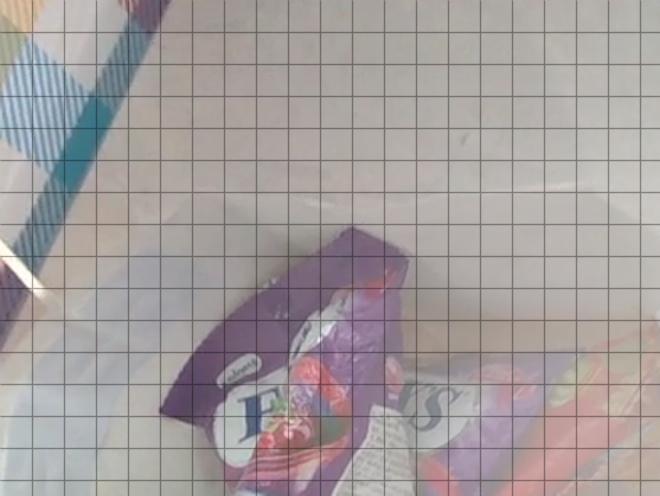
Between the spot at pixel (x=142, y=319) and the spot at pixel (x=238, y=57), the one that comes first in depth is the spot at pixel (x=142, y=319).
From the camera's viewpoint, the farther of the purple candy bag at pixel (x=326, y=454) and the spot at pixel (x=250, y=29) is the spot at pixel (x=250, y=29).
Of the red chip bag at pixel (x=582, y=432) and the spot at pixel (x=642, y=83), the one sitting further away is the spot at pixel (x=642, y=83).
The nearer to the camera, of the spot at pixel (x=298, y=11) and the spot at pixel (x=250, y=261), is the spot at pixel (x=250, y=261).
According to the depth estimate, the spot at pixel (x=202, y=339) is 30.6 cm from the camera.
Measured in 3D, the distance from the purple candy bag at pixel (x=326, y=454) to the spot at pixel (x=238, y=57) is 47.4 cm.
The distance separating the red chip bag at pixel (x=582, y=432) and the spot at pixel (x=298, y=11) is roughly 47.8 cm.
